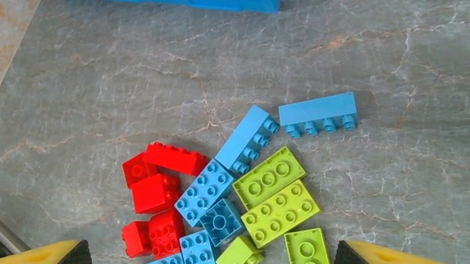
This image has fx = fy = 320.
(1) Seen from the camera, is the motion left or right when the hand shifts sideways from where the red lego located at <168, 157> is to where the lime brick located at <292, 206> is?
[A] left
[B] right
Solution: B
(2) From the camera's view, which side of the lime brick located at <292, 206> should I push, right or left, to slide it toward the red lego located at <168, 157>?
[A] right
[B] left
Solution: A
(3) If y counts upward from the bottom of the image, does max(y of the red lego located at <168, 157>, y of the lime brick located at <292, 206>) equal the y of the red lego located at <168, 157>?
[A] yes
[B] no
Solution: A
